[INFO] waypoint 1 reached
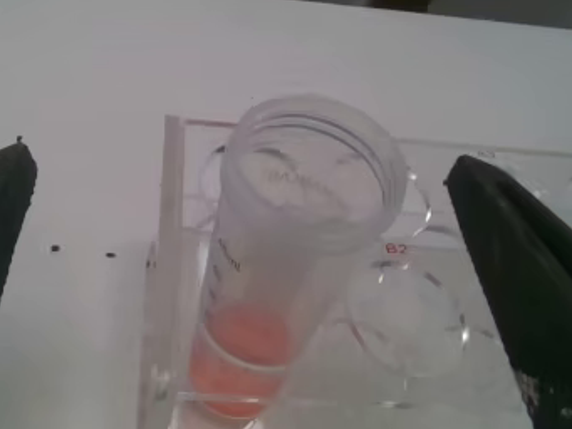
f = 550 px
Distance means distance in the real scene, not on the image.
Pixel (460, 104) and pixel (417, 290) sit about 133 millimeters from each other.
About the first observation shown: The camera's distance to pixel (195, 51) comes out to 267 millimeters.
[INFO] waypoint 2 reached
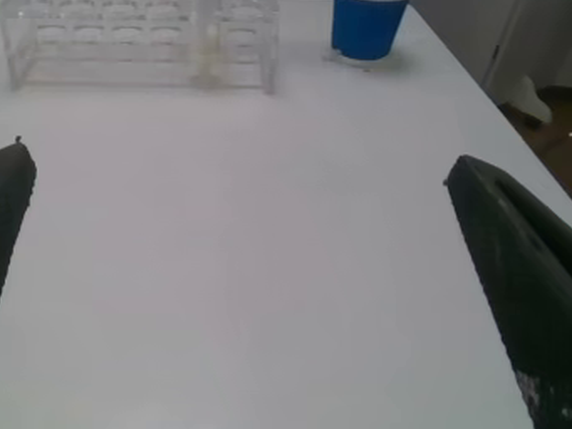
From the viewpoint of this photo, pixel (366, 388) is 284 millimeters away.
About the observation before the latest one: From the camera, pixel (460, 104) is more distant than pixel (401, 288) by 97 millimeters.
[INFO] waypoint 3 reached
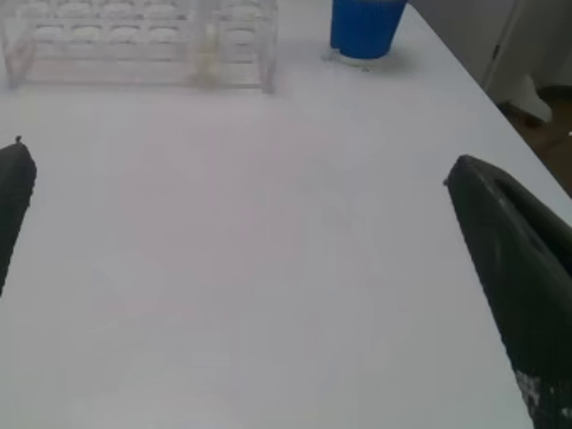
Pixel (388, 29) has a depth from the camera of 533 millimeters.
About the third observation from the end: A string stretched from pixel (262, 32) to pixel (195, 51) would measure 41 millimeters.
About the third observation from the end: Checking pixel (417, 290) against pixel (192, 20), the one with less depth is pixel (417, 290).
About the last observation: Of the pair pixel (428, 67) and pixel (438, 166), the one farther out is pixel (428, 67).
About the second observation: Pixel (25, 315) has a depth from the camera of 284 millimeters.
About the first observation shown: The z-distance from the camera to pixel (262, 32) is 286 millimeters.
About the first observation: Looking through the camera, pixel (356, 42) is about 299 millimeters away.
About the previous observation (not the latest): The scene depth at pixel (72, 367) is 266 millimeters.
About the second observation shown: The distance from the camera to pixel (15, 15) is 437 millimeters.
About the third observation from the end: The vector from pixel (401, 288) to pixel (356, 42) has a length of 157 millimeters.
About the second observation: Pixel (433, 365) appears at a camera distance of 301 millimeters.
